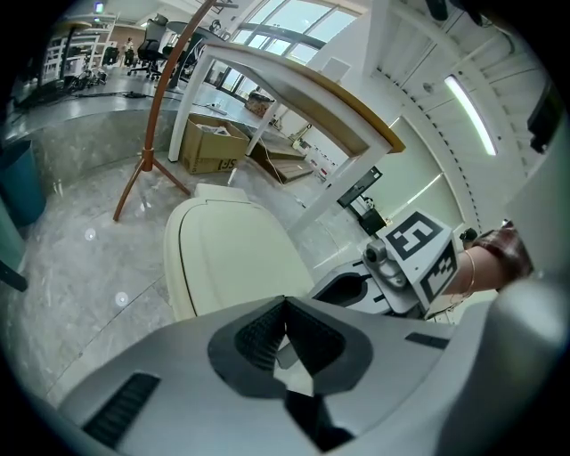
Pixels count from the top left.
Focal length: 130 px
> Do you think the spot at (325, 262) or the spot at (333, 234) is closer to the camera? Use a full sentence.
Of the spot at (333, 234) and the spot at (325, 262), the one nearer the lens is the spot at (325, 262).
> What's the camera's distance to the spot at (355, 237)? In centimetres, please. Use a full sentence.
Along the camera's viewing axis, the spot at (355, 237) is 203.2 cm out.
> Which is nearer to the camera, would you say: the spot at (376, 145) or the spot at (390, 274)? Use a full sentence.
The nearer to the camera, of the spot at (376, 145) and the spot at (390, 274), is the spot at (390, 274).
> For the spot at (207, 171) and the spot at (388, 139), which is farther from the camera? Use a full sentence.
In this photo, of the spot at (207, 171) and the spot at (388, 139), the more distant one is the spot at (207, 171).
